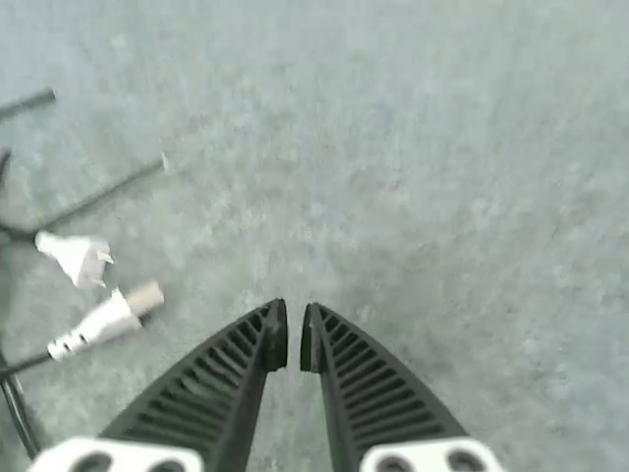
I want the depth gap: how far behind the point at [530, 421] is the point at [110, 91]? 0.11m more distance.
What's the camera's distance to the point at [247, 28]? Maybe 0.38m.
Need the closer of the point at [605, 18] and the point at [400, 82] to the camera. Looks like the point at [400, 82].
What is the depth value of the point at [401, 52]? Around 0.37m.
